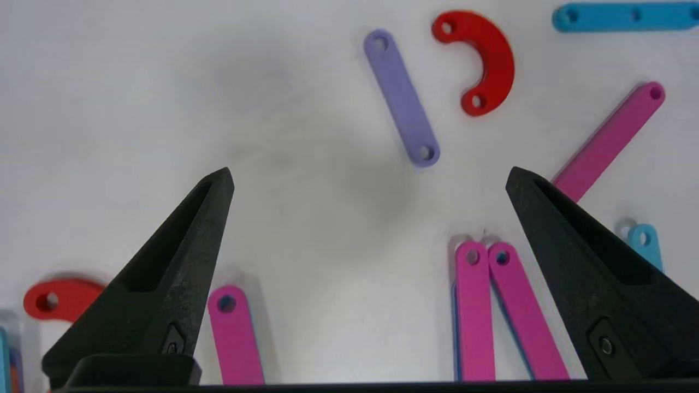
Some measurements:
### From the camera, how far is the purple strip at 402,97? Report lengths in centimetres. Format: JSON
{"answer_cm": 21.2}

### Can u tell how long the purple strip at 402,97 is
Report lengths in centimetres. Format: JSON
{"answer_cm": 8.8}

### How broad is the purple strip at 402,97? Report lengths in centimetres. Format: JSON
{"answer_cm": 1.9}

